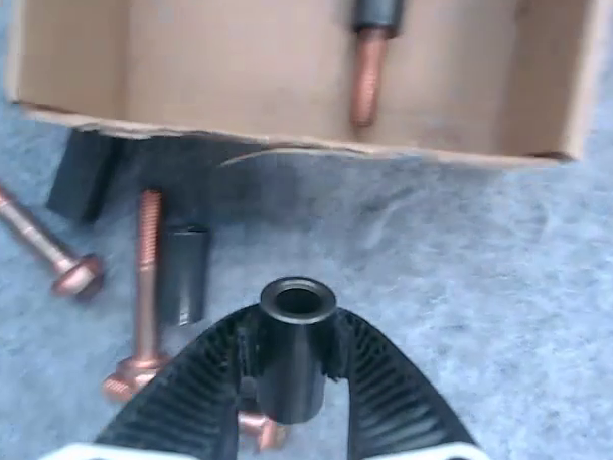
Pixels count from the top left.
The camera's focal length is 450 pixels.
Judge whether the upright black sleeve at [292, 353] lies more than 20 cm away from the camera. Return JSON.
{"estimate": false}

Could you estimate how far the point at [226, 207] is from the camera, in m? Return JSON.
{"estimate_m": 0.177}

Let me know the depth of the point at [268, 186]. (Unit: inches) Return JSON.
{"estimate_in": 6.9}

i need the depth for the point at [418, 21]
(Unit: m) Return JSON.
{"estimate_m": 0.161}

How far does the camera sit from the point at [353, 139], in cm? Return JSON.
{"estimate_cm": 16.6}

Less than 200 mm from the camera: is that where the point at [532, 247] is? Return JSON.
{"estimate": true}

